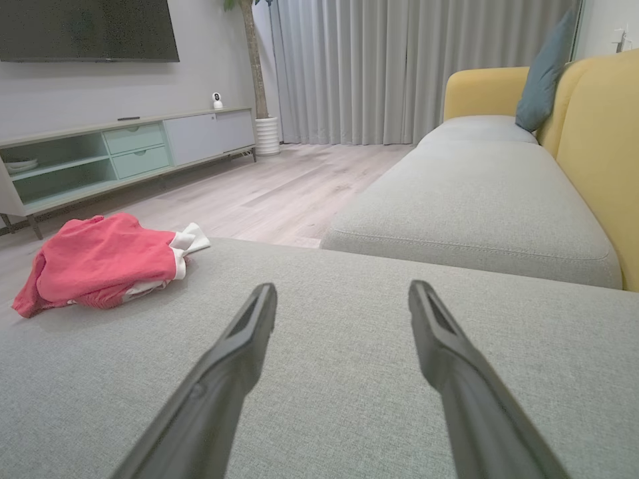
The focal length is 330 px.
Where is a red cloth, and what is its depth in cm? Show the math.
Position in the image: (105, 255)
Edge pixels: (32, 270), (174, 253)
Size in pixels = √((174 - 32)² + (270 - 253)²) = 143 px
Real size ≈ 18.5 cm
Distance = focal length × real size / size in pixels = 330 × 18.5 / 143 = 42.7 cm
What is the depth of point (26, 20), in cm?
168.5
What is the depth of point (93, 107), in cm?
215.5
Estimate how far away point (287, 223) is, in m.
1.682
